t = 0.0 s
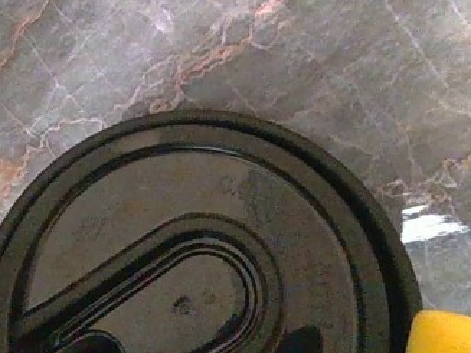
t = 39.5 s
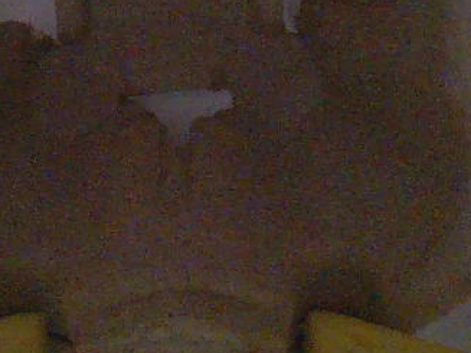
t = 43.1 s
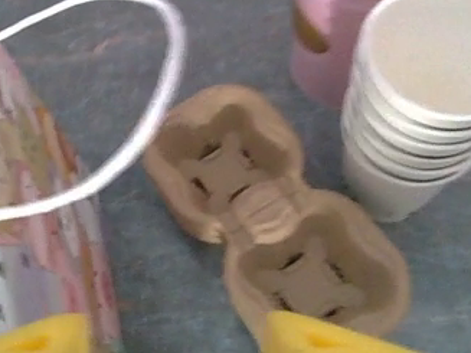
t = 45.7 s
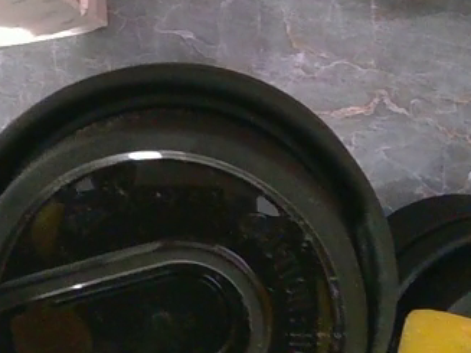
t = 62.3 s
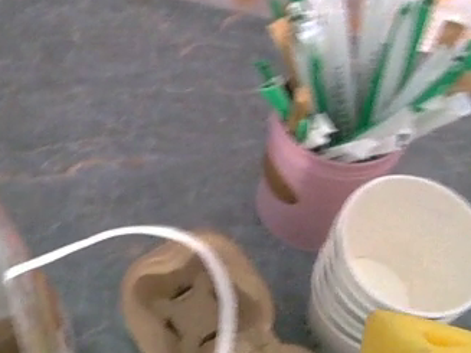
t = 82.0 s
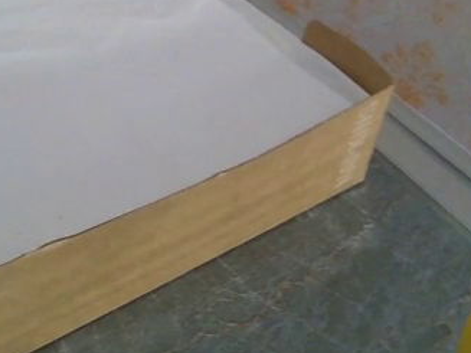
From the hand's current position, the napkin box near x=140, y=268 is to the left.
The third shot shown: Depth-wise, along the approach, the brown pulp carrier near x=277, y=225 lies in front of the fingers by 9.7 in.
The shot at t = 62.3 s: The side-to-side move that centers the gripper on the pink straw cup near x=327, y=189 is 4.6 in right.
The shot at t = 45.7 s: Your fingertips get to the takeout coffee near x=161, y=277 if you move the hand 0.1 in left, 0.3 in up and 0.2 in forward.
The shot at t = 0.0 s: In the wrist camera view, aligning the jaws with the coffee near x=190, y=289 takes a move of 0.1 in right and 0.0 in up.
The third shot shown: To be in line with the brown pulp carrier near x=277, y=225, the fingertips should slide 2.7 in right.
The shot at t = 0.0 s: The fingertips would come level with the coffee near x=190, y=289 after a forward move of 0.4 in.
